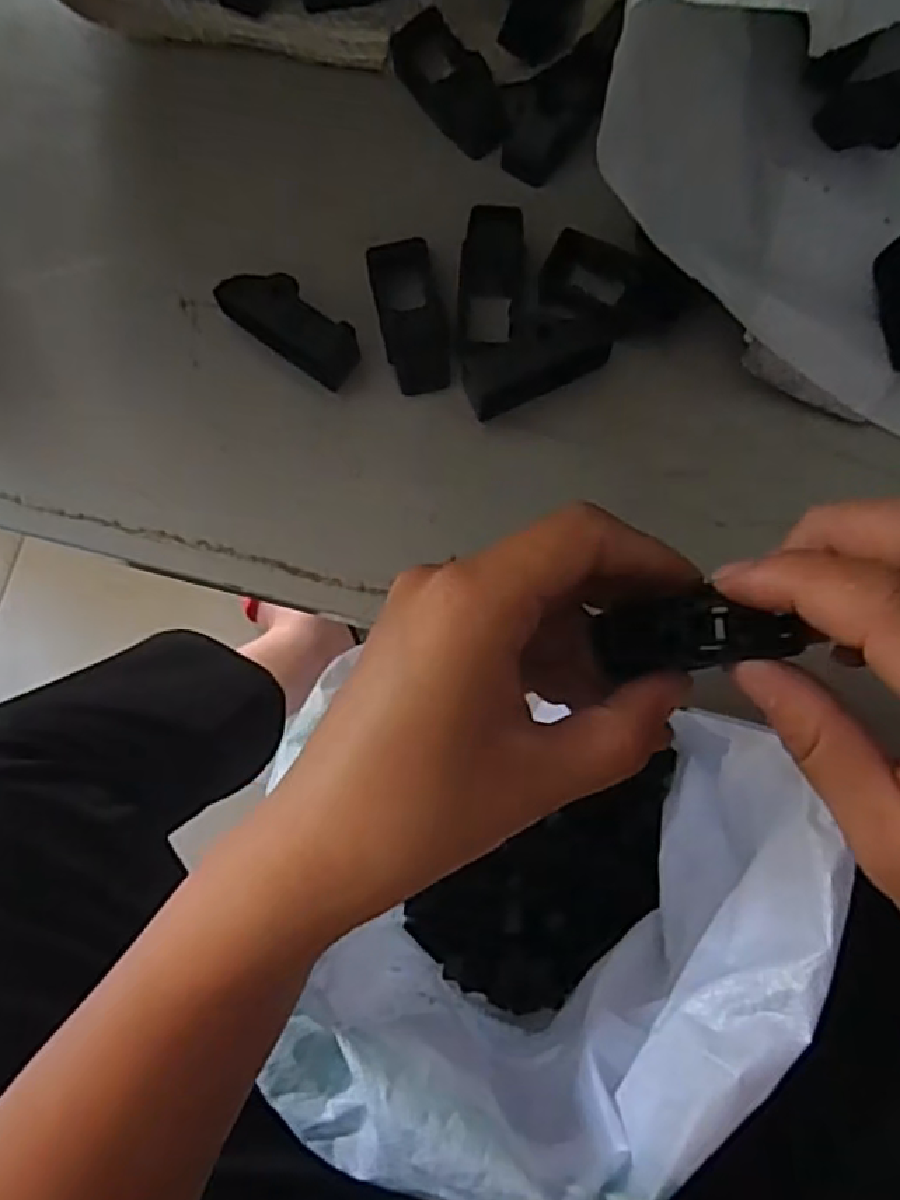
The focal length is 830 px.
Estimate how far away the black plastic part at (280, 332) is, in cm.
28.4
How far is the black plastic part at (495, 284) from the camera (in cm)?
28.8
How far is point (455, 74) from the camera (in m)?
0.296
